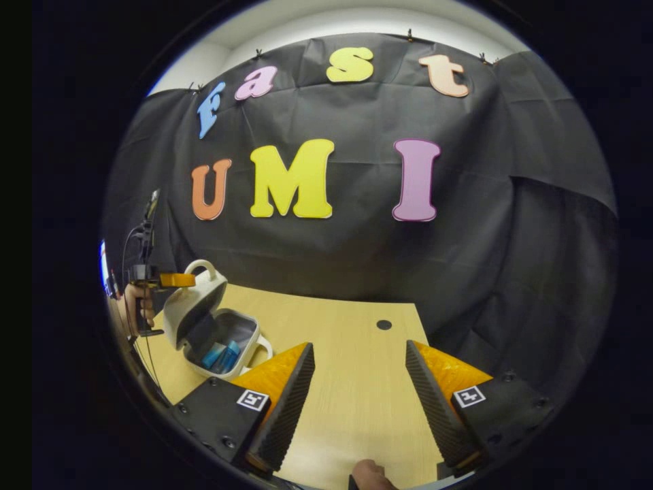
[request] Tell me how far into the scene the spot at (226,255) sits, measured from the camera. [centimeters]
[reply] about 90.2 centimeters
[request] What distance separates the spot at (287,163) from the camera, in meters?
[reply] about 0.766 meters
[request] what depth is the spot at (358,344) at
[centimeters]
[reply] about 63.6 centimeters
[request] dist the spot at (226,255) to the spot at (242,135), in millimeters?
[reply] about 577 millimeters
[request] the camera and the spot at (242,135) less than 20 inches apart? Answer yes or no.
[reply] no
